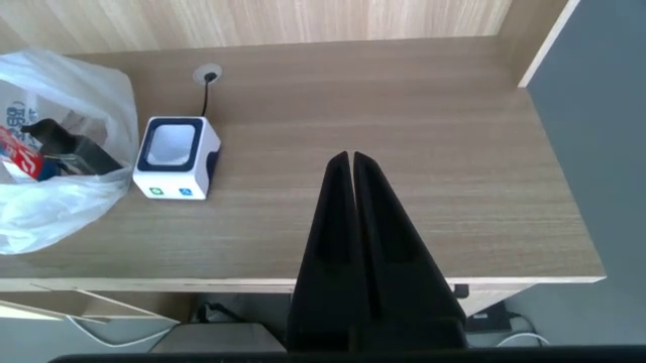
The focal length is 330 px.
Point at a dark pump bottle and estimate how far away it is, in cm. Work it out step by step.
Location: (71, 147)
Edges: (63, 162), (77, 135)
Size in the image = √((77 - 63)² + (162 - 135)²) = 30 px
Actual size ≈ 4.0 cm
Distance = focal length × actual size / size in the image = 330 × 4.0 / 30 = 44.0 cm
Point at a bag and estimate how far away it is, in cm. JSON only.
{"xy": [57, 87], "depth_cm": 48.3}
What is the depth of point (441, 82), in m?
0.605
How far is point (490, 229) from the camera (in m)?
0.456
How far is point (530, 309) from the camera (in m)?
1.095
